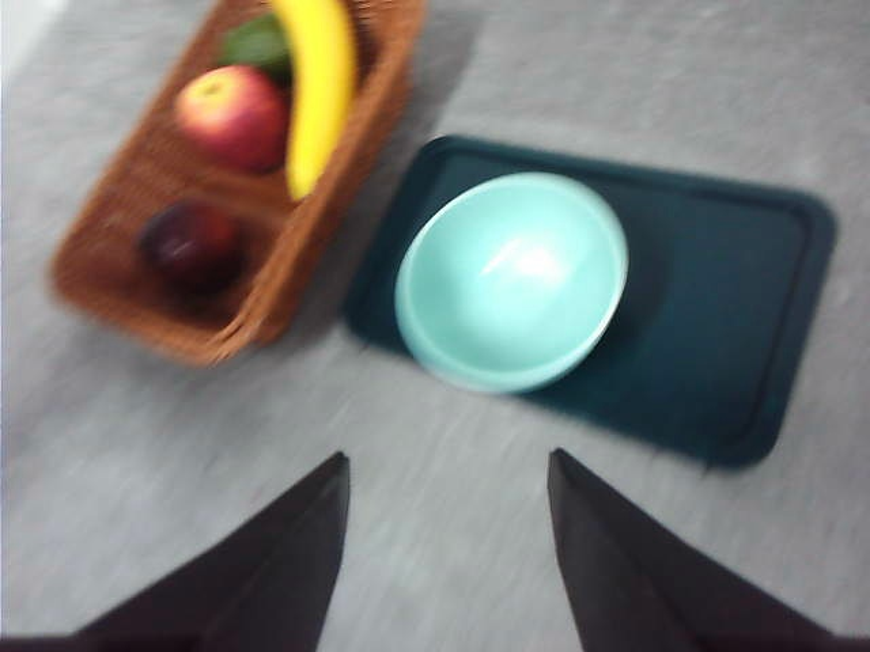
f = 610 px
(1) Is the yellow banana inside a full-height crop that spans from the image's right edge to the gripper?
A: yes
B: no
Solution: B
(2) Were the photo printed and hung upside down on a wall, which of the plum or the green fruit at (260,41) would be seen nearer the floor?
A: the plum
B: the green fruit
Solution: B
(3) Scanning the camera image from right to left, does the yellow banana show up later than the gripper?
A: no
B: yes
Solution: B
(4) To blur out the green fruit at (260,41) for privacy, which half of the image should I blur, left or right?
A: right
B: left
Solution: B
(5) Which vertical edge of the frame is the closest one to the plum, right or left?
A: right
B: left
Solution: B
